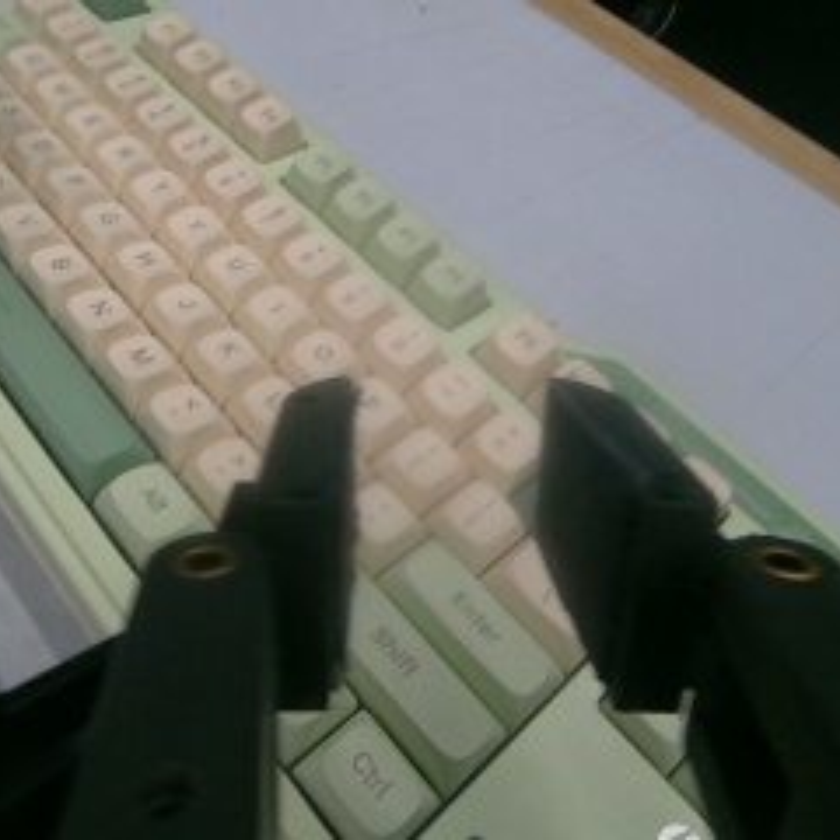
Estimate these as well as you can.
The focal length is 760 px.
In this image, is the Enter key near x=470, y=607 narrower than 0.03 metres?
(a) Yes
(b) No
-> a
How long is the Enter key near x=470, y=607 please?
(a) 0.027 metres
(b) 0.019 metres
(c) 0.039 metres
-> c
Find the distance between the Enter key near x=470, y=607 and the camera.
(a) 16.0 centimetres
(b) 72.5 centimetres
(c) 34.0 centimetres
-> a
